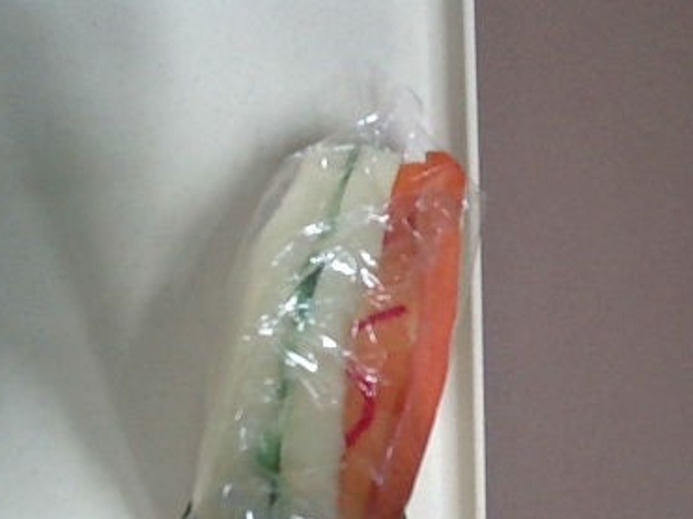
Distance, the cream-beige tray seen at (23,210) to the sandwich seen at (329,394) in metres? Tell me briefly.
About 0.11 m apart.
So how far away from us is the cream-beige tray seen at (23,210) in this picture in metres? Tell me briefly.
That's 0.19 m.
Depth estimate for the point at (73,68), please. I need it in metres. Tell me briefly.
Its depth is about 0.19 m.
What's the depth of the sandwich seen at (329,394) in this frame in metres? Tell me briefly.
About 0.13 m.
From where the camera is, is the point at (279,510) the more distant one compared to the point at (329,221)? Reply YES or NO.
NO
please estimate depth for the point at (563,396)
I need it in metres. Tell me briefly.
Looks like 0.24 m.
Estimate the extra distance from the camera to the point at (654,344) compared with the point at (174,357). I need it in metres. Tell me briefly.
Approximately 0.05 m.
